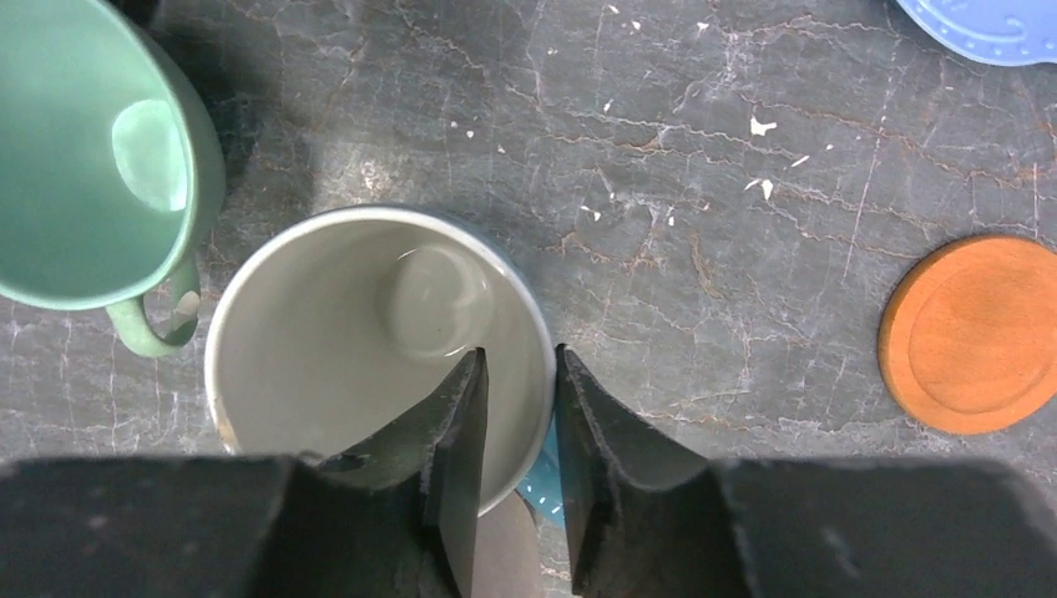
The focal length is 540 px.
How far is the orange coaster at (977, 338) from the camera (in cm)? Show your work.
True span ≈ 9.0 cm
Edges: (967, 238), (967, 434)
Span in the image = 434 - 238 = 196 px
Distance = focal length * true span / span in the image = 540 * 9.0 / 196 = 24.8 cm
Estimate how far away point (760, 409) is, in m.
0.243
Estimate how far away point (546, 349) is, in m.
0.126
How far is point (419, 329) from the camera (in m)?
0.226
